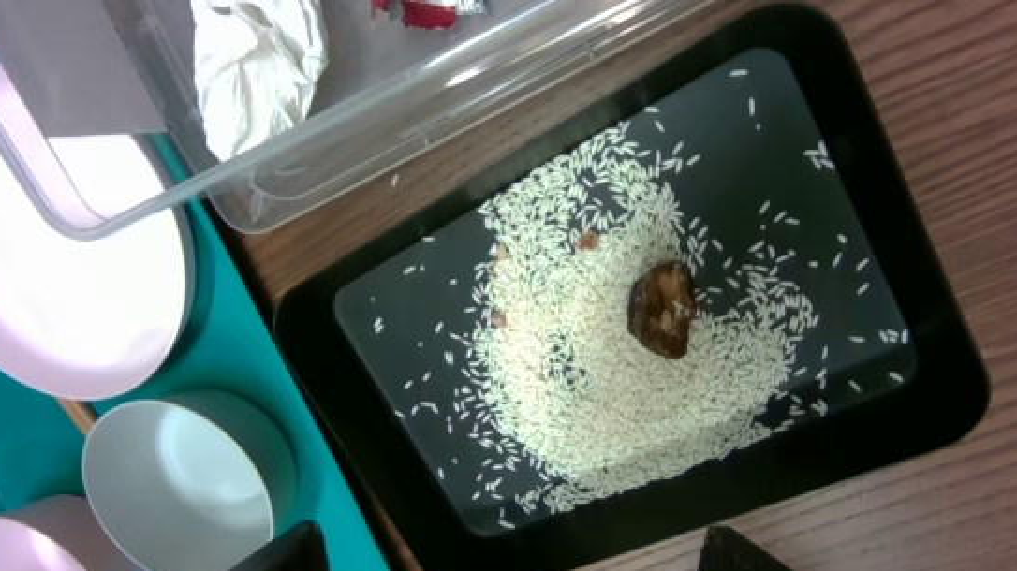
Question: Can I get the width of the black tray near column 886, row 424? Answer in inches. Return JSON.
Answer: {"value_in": 7.7}

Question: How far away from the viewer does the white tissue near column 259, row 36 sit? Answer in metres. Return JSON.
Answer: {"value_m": 0.251}

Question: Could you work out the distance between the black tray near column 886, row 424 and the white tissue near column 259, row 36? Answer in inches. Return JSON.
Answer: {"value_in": 12.6}

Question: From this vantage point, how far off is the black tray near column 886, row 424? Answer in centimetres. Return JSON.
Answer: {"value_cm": 27.1}

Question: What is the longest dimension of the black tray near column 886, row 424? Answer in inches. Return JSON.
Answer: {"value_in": 10.9}

